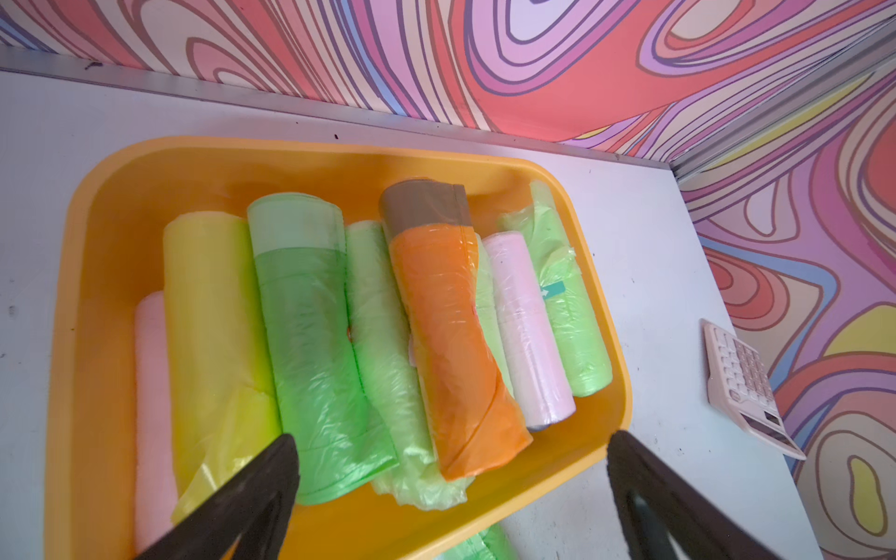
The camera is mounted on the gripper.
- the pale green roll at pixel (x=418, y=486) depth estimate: 16 cm
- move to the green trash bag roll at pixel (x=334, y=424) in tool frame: 6 cm to the left / 4 cm down / 4 cm forward
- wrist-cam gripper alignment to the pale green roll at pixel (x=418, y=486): 2 cm to the left / 7 cm down
